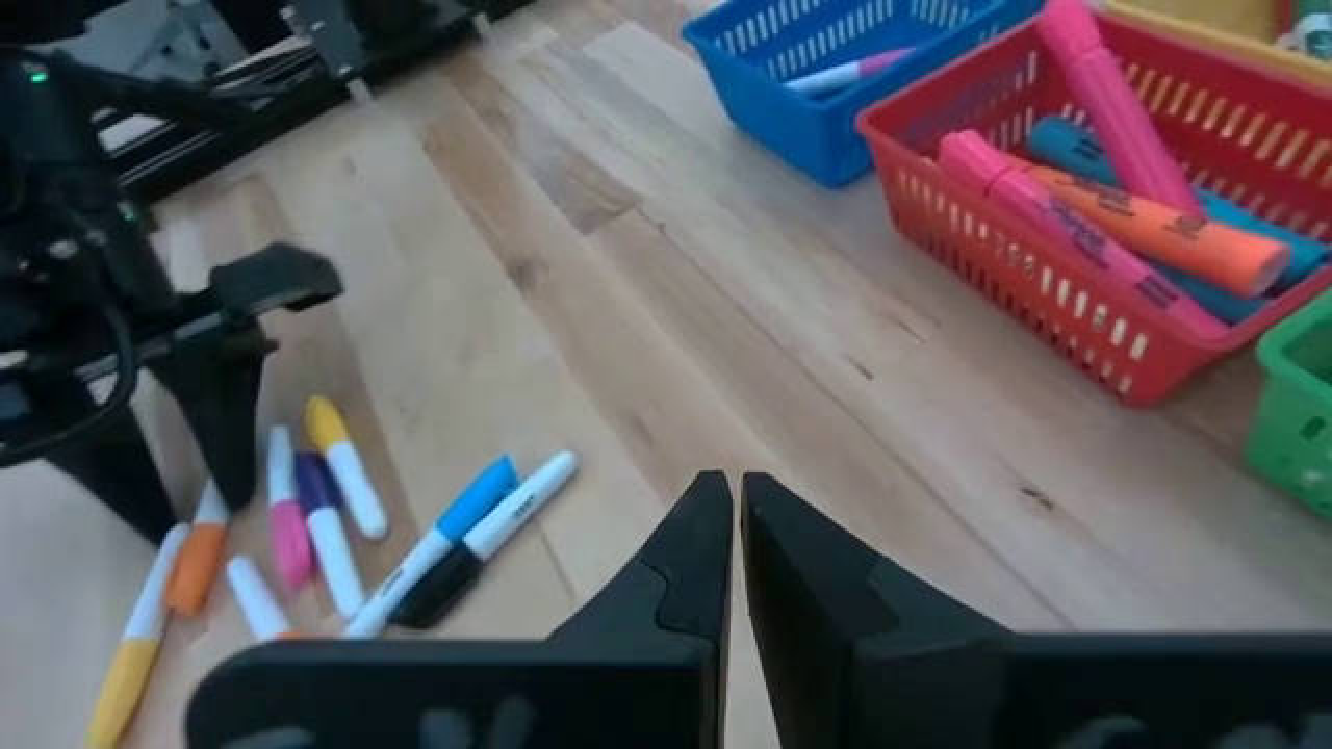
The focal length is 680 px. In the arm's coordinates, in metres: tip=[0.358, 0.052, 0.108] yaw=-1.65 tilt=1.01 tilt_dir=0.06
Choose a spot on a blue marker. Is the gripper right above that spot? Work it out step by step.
Blue marker: pixel (492, 485)
Going straight down, the gripper lands at: (791, 673)
Gap right in the image ≈ -0.108 m
Gap up in the image ≈ 0.072 m
Image right, in the arm's axes = (cos(yaw), sin(yaw)) = (cos(-1.65), sin(-1.65)) = (-0.079, -0.997)
Image up, in the arm's axes = (-sin(yaw), cos(yaw)) = (0.997, -0.079)
Move = gap right * image right + gap up * image up = -0.108 * (-0.079, -0.997) + 0.072 * (0.997, -0.079) = (0.080, 0.102) m
New position = tip + move = (0.358, 0.052) + (0.080, 0.102) = (0.438, 0.154) m
Length of the move = sqrt(0.080^2 + 0.102^2) = 0.130 m
Lined up (within 0.02 m)? 0.130 >= 0.02, so no
